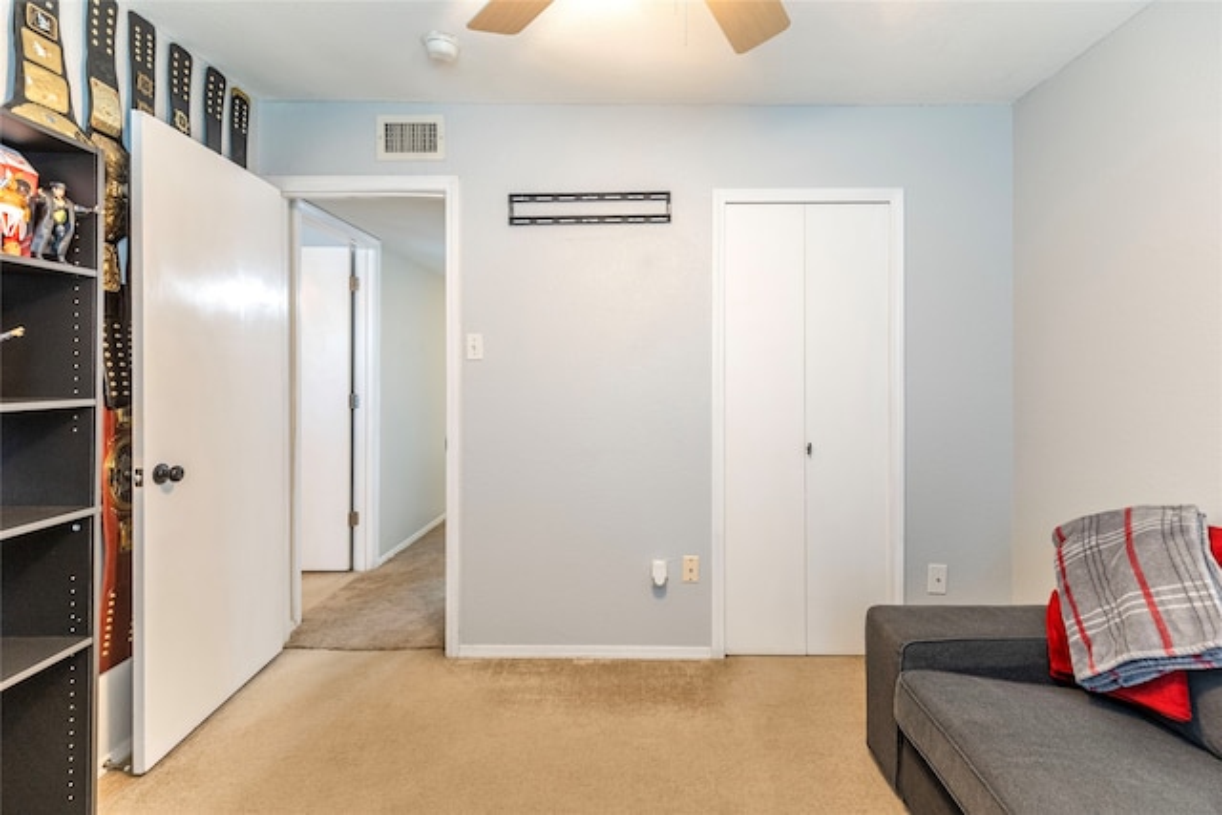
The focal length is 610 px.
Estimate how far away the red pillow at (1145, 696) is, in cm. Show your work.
Edges: (1045, 625), (1192, 718)
Actual size ≈ 39.7 cm
Size in pixels = √((1192 − 1045)² + (718 − 625)²) = 174 px
Depth = focal length × actual size ÷ size in pixels = 610 × 39.7 ÷ 174 = 139.2 cm
